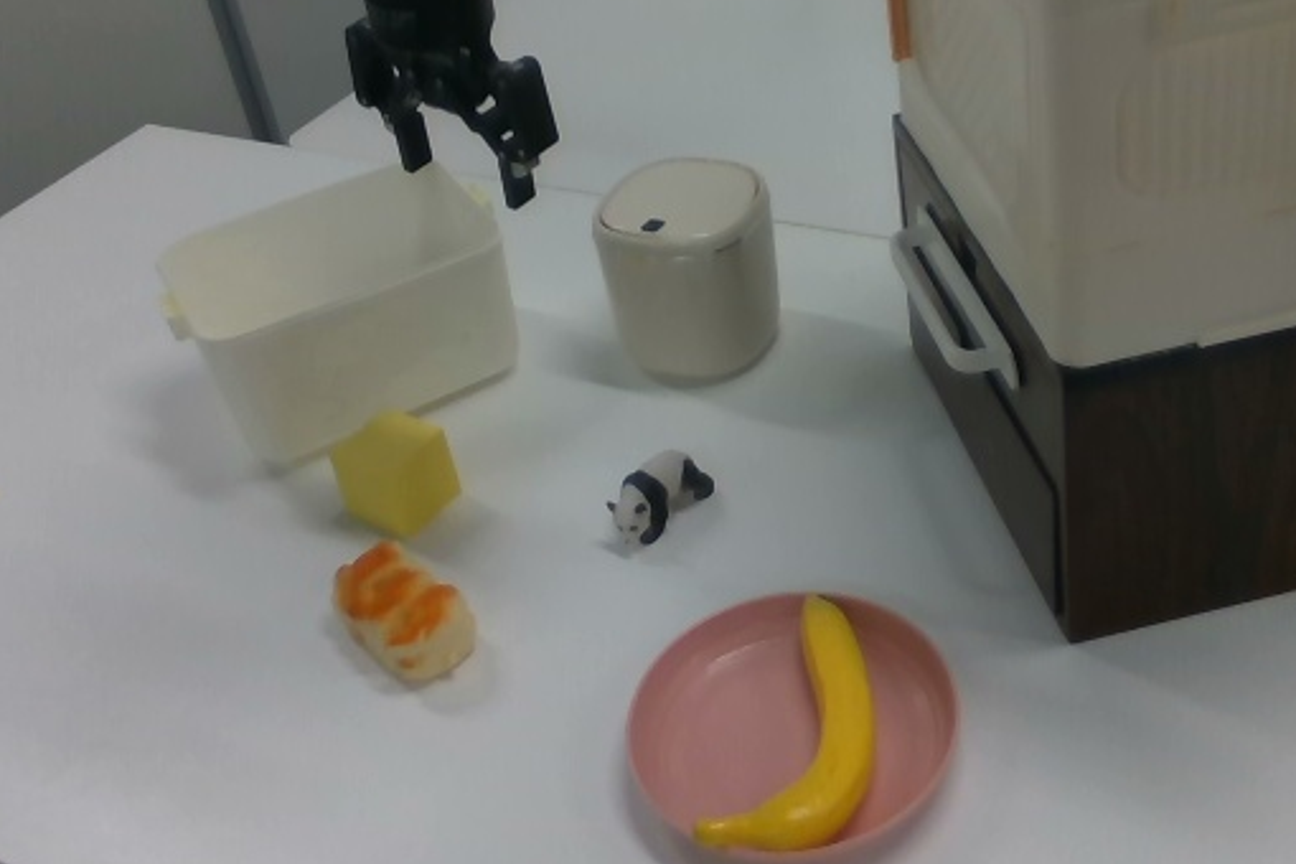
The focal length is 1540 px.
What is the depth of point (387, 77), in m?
1.012
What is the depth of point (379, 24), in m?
0.912
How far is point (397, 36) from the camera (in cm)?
90.9
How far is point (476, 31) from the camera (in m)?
0.920
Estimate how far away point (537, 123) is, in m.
0.949
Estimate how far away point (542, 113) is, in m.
0.940
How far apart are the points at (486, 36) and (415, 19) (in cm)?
4.8
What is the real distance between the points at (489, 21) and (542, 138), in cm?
7.7
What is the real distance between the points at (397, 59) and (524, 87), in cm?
9.7
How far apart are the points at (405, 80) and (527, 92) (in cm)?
8.6
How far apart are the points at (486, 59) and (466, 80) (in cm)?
1.8
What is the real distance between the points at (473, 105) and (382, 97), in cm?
8.9
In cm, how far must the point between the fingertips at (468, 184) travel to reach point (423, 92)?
7.3
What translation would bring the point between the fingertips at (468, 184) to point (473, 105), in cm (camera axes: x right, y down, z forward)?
1.4, -4.4, -6.0
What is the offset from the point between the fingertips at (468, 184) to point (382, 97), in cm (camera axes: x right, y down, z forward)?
-5.5, -5.6, -0.6
